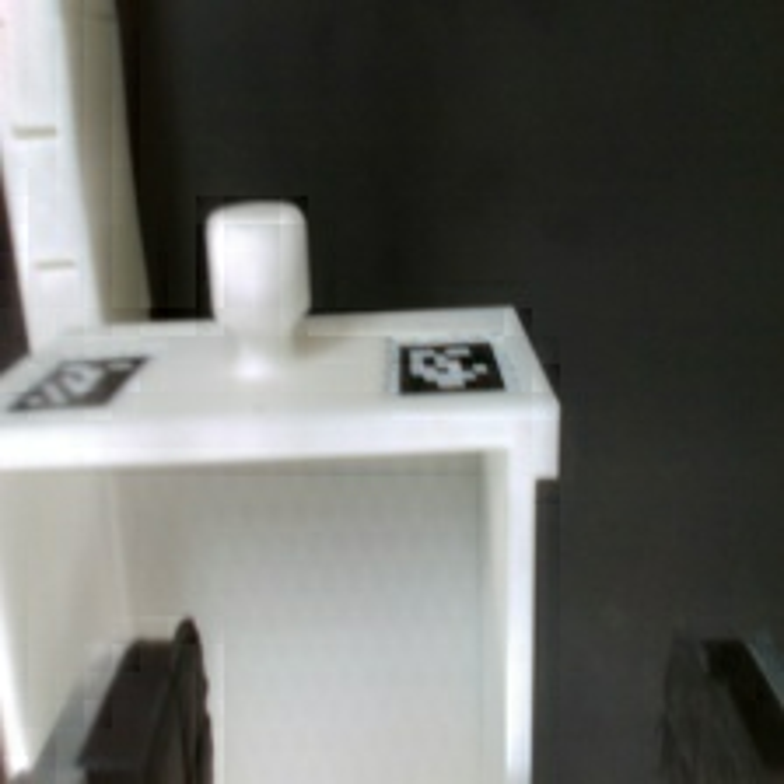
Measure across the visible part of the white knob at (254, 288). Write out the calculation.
True span ~ 1.9 cm
Edge pixels: (210, 291), (307, 286)
Apparent span = sqrt((307 - 210)**2 + (291 - 286)**2) = 97 px
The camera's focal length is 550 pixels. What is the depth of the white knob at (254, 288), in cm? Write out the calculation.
Depth = focal length * true span / apparent span = 550 * 1.9 / 97 = 10.8 cm
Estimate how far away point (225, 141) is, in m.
0.177
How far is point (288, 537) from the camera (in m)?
0.150
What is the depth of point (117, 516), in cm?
14.8
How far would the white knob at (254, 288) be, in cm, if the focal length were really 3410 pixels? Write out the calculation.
Depth = focal length * true span / apparent span = 3410 * 1.9 / 97 = 66.8 cm
